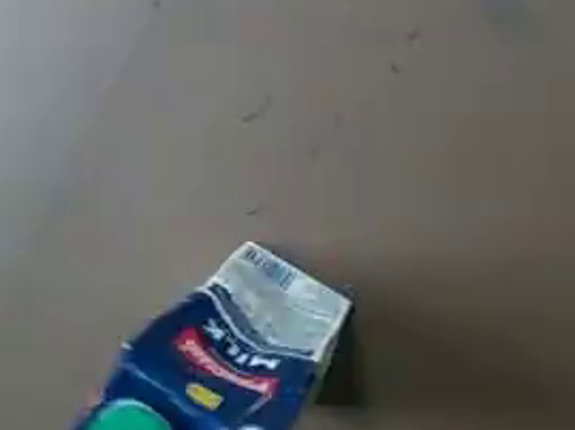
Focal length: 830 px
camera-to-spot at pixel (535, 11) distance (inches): 17
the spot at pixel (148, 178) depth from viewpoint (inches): 20
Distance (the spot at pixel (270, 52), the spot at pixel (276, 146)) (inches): 2
